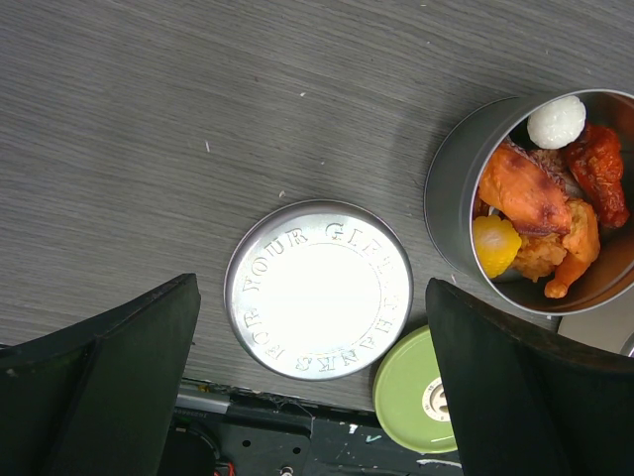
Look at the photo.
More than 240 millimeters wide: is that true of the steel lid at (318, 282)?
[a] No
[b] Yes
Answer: [a] No
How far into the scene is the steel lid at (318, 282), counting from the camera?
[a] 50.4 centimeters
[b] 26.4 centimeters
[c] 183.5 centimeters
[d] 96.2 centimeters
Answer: [b] 26.4 centimeters
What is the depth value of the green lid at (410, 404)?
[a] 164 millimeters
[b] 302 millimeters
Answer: [b] 302 millimeters
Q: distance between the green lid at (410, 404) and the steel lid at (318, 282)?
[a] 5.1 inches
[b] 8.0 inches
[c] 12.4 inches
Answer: [a] 5.1 inches
